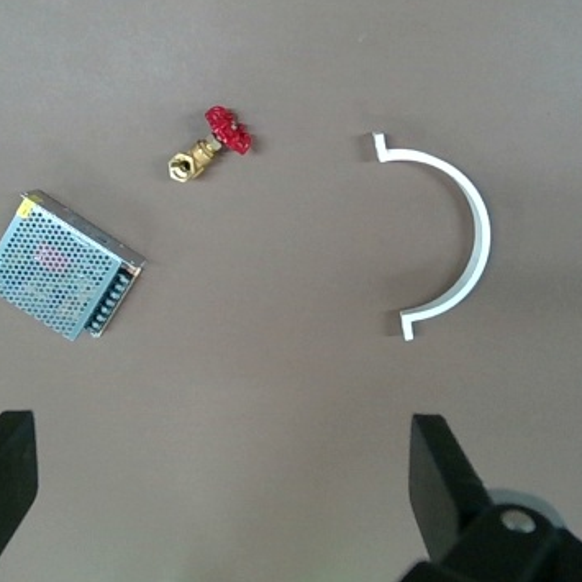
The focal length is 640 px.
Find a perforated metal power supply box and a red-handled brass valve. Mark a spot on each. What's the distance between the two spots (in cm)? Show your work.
Perforated metal power supply box: at (54, 266), depth ≈ 60.5 cm
Red-handled brass valve: at (230, 135), depth ≈ 56.7 cm
Difference in the image plane ≈ 20.8 cm
Depth difference = 60.5 - 56.7 = 3.8 cm
Distance = √(difference in the image plane² + depth difference²) = √(20.8² + 3.8²) = 21.1 cm
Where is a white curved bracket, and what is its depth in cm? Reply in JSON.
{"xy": [438, 307], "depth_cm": 59.8}
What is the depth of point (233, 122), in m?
0.581
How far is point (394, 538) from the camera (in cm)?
66.5
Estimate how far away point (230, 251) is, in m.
0.626
